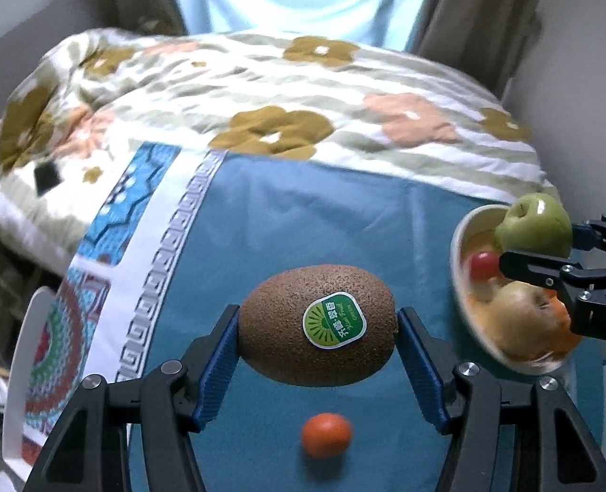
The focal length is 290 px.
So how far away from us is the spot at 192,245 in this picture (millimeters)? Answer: ~271mm
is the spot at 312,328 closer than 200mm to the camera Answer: yes
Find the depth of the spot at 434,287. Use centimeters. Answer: ~26.2cm
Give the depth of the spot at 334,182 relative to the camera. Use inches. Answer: ~12.8in
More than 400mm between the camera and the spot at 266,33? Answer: yes
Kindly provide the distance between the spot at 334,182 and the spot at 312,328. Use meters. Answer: ~0.259m
